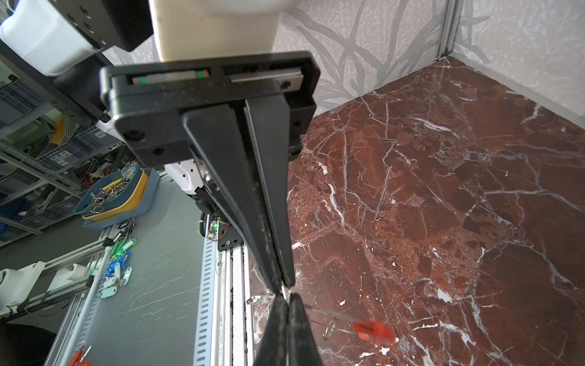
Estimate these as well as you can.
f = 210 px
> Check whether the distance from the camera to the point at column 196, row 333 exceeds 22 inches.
no
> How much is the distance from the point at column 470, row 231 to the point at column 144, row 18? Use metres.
0.513 metres
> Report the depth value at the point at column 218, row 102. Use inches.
3.4 inches
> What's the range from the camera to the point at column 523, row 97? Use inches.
18.2 inches
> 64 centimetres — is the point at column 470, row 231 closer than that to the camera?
yes
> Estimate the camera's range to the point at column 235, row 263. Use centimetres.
48.9 centimetres
